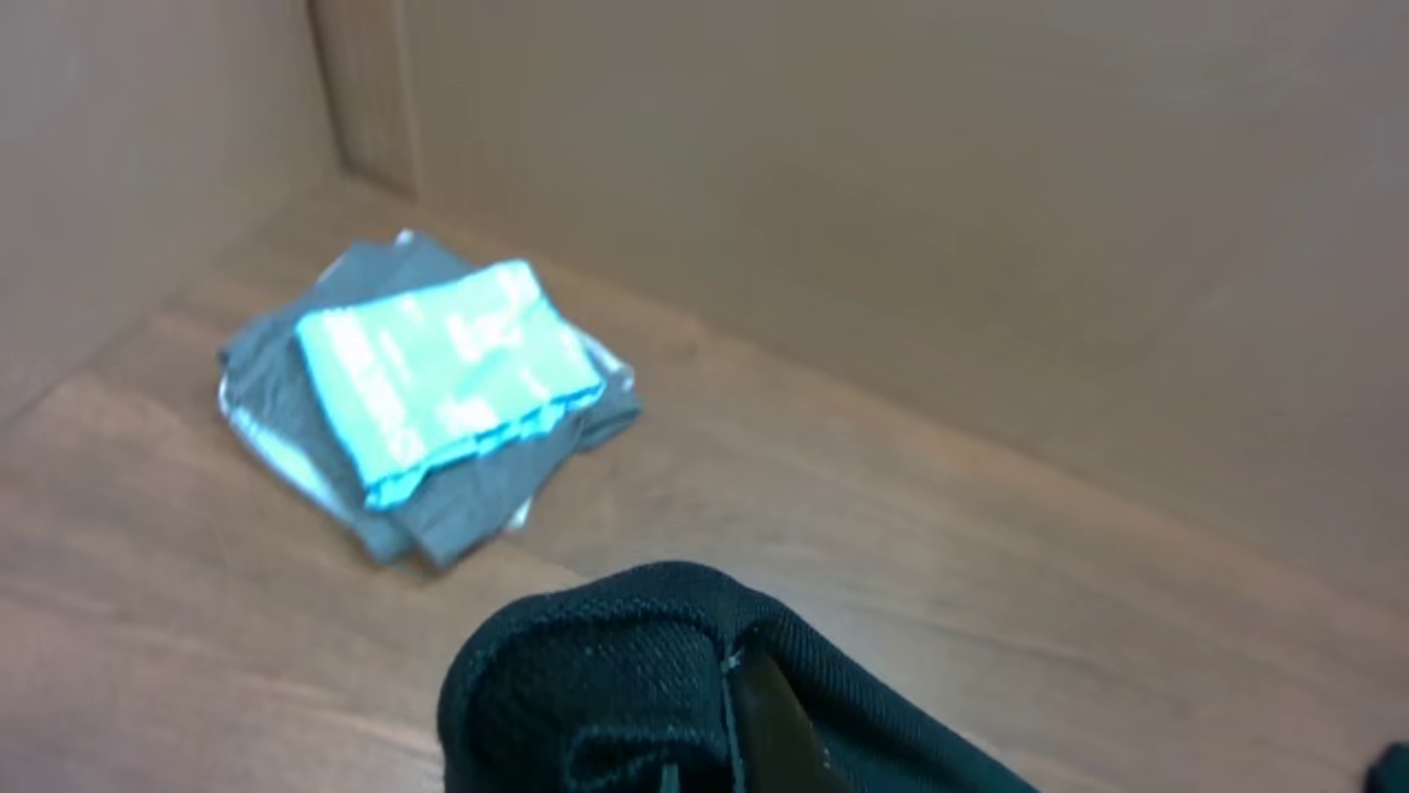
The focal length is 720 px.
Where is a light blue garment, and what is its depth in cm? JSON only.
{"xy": [452, 371], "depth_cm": 61.7}
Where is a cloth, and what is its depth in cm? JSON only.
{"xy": [472, 496], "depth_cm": 58.7}
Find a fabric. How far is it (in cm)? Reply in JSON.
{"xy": [668, 613], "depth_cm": 8.8}
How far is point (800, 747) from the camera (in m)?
0.06
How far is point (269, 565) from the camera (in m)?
0.57
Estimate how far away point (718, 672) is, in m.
0.08
